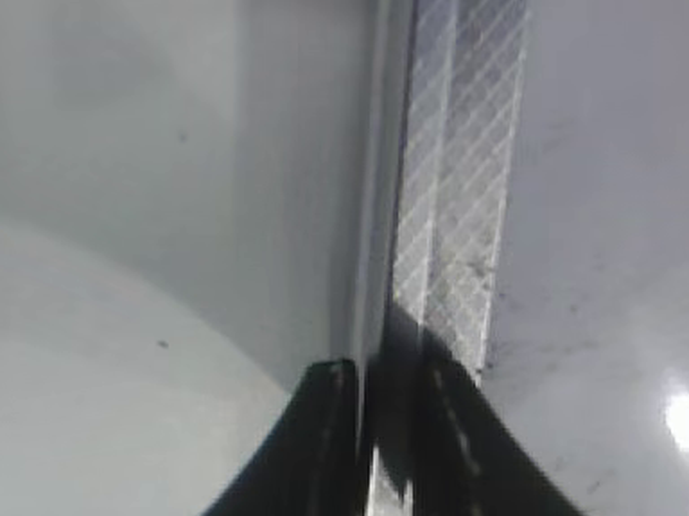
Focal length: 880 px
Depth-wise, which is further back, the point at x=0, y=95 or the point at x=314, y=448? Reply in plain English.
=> The point at x=0, y=95.
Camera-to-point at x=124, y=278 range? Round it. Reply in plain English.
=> I'd estimate 13 centimeters.
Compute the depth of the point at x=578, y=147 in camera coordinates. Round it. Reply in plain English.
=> It's about 12 centimeters away.
